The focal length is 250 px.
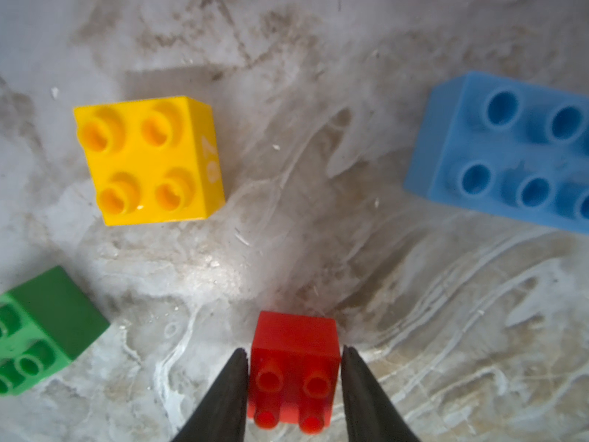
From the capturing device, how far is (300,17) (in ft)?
0.247

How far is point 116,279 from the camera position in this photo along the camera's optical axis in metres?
0.103

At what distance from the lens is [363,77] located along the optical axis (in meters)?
0.079

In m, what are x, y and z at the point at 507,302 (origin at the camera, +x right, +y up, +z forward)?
(0.085, -0.031, 0.099)

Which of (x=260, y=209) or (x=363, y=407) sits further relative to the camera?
(x=260, y=209)

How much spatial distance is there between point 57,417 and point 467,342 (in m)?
0.197

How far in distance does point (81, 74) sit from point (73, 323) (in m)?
0.084

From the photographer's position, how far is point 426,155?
0.075m

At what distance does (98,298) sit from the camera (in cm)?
10.5

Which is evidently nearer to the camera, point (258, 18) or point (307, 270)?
point (258, 18)

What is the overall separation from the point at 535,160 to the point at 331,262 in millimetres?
67

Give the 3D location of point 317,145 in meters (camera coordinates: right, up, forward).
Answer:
(0.008, 0.024, 0.085)

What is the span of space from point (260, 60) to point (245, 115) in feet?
0.053

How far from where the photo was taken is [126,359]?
114 millimetres

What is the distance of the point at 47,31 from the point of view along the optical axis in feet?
0.260

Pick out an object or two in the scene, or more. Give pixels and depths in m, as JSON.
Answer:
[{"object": "blue brick", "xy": [537, 160], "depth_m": 0.066}, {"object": "yellow brick", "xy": [147, 160], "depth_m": 0.071}, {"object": "green brick", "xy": [24, 332], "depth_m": 0.089}, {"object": "red brick", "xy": [295, 337], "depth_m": 0.091}]

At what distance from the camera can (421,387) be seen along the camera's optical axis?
11.2 cm
